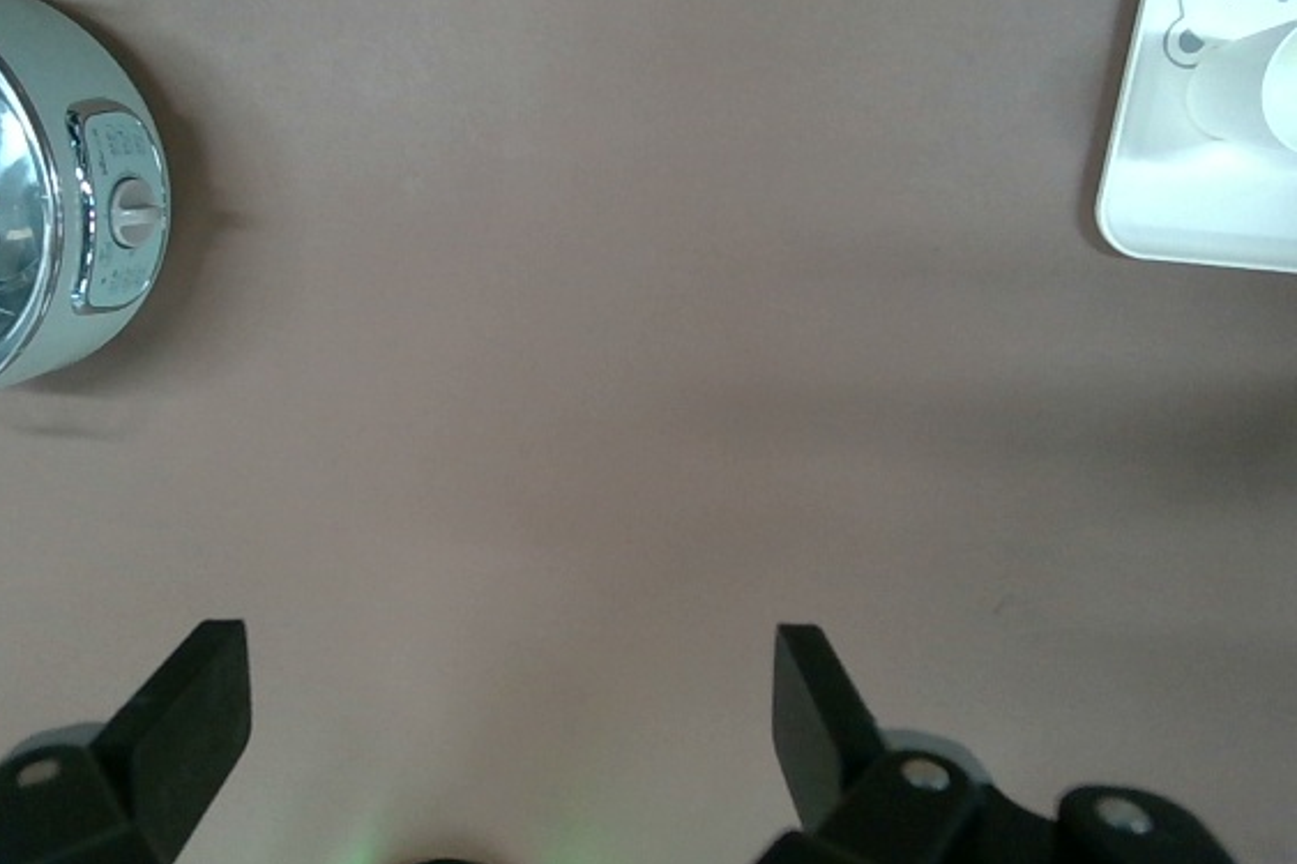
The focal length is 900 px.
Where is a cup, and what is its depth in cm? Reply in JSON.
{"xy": [1242, 84], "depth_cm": 48.0}
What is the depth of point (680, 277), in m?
0.582
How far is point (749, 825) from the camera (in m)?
0.666
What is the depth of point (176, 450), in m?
0.628
